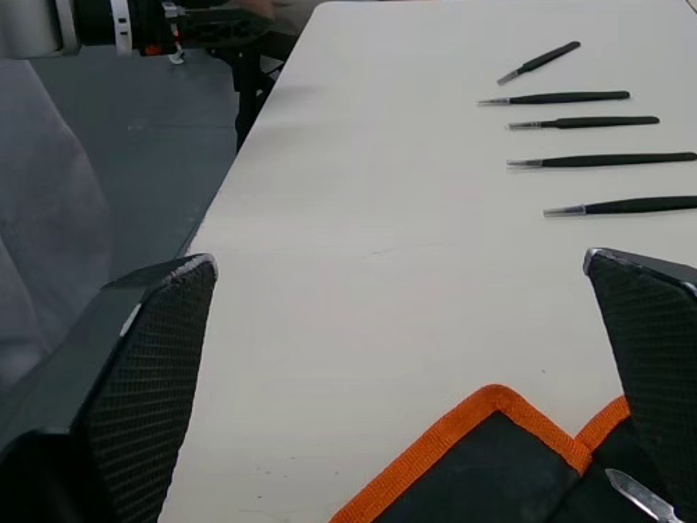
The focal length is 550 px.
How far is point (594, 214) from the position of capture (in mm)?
324

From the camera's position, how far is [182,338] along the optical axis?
0.09 meters

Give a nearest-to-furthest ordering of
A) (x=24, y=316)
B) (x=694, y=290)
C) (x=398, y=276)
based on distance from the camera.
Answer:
(x=694, y=290)
(x=398, y=276)
(x=24, y=316)

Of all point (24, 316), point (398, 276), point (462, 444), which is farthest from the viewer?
point (24, 316)

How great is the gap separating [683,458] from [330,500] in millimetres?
170

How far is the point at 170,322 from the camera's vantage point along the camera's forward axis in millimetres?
80

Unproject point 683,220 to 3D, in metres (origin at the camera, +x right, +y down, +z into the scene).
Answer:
(0.193, -0.024, 0.312)

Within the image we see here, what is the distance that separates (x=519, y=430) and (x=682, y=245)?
0.16m

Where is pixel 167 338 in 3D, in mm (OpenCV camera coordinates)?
(-25, 11, 78)

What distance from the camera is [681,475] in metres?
0.08

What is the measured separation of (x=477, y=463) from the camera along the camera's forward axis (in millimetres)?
213

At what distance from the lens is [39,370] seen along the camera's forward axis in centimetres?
6.2

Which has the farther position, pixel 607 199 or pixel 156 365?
pixel 607 199

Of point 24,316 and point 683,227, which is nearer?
point 683,227

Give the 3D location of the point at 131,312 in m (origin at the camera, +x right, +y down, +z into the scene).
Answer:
(-0.027, 0.006, 0.070)

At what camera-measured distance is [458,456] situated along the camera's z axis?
0.21 meters

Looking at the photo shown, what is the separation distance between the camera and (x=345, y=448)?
0.780 ft

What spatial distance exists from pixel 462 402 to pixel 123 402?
17.9 centimetres

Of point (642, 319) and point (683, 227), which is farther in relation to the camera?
point (683, 227)

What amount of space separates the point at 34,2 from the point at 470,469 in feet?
1.25

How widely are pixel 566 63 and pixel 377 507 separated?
1.322ft

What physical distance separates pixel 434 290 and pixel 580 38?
0.34 meters

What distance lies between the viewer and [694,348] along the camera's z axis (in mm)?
71
